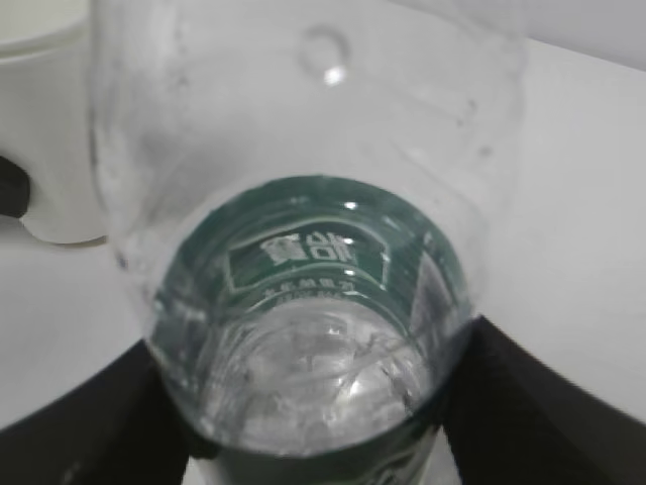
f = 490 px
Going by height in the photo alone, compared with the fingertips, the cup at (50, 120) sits higher.
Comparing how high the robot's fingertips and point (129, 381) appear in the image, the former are higher.
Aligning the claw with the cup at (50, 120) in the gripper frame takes 8.9 cm left and 3.6 cm up.
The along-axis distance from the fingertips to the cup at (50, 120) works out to 6.9 cm.
